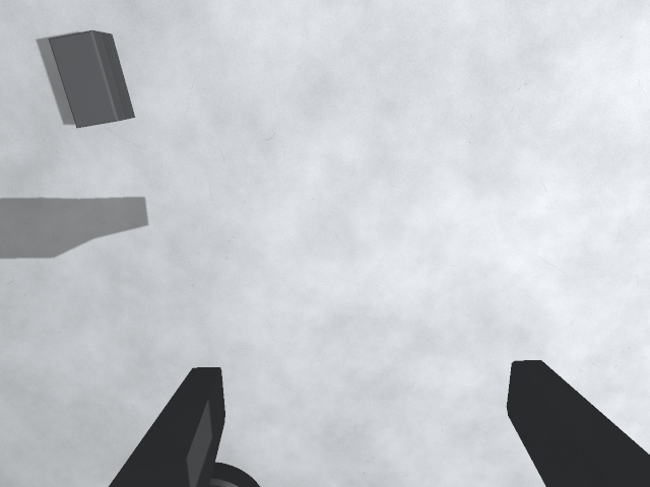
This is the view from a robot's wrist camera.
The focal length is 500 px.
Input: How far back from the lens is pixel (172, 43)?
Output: Close to 11.8 inches.
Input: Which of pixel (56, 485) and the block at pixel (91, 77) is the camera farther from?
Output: The more distant is pixel (56, 485).
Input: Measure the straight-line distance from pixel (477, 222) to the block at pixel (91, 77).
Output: Around 9.9 inches.
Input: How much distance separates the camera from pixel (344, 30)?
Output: That's 11.7 inches.
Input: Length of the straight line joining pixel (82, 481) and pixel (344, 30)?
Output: I'd say 15.6 inches.
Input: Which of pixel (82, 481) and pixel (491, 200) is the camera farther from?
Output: The more distant is pixel (82, 481).
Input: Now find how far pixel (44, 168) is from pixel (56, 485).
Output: ~10.3 inches
